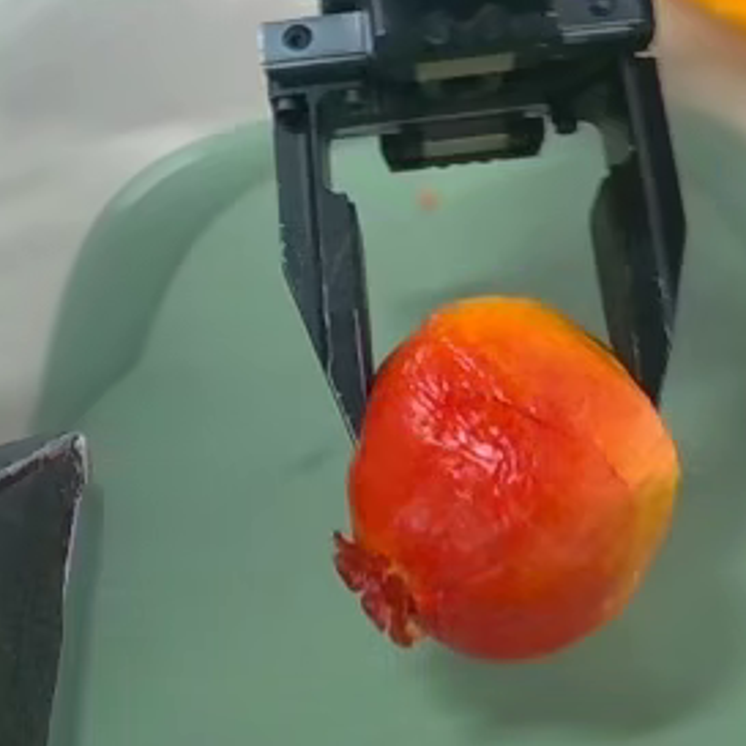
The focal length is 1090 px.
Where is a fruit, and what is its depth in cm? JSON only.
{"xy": [515, 474], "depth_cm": 17.7}
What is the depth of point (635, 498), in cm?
18.3
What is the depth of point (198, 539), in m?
0.25
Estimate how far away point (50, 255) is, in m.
0.31
